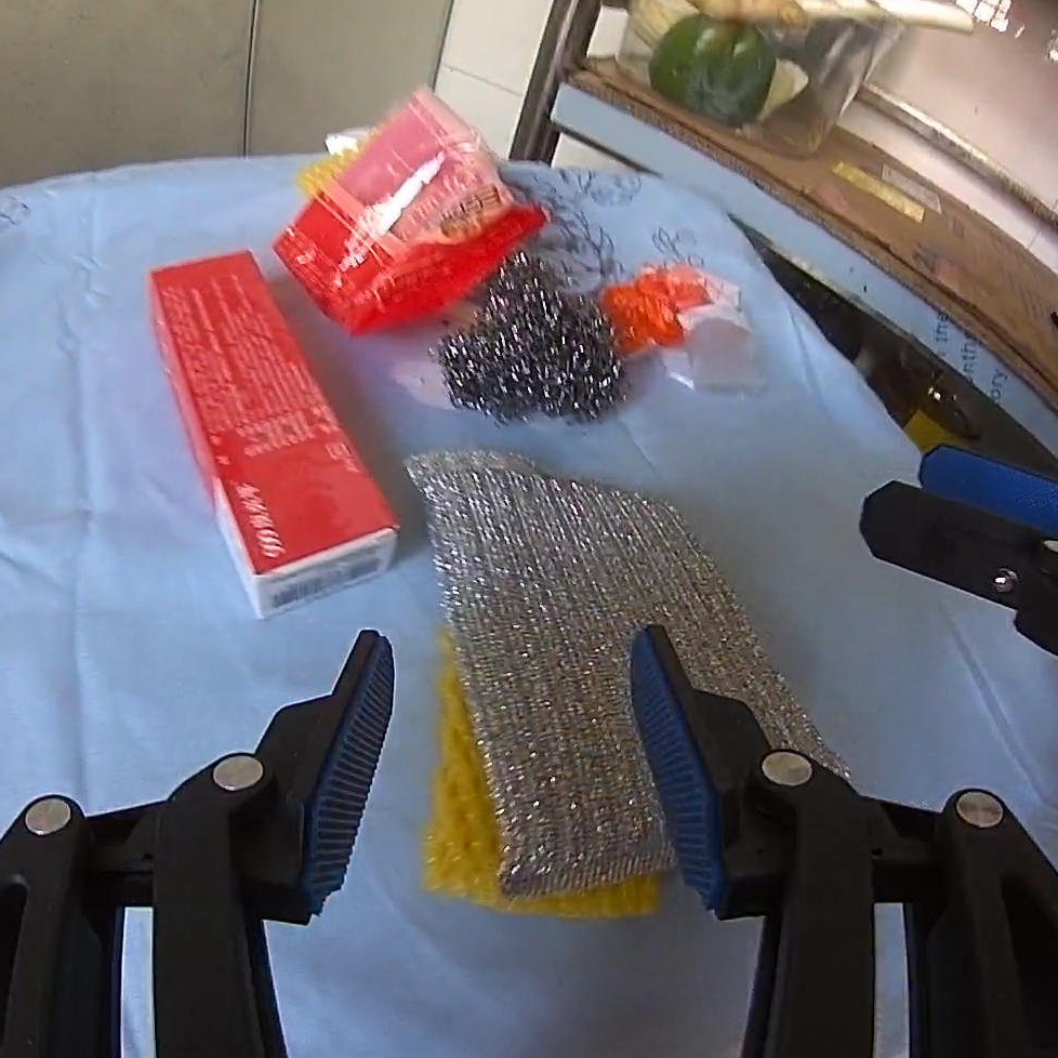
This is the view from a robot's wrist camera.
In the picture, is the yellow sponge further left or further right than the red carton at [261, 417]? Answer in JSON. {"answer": "right"}
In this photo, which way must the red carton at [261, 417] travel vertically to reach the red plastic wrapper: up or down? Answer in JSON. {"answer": "up"}
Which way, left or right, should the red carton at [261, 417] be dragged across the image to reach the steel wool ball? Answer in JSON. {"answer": "right"}
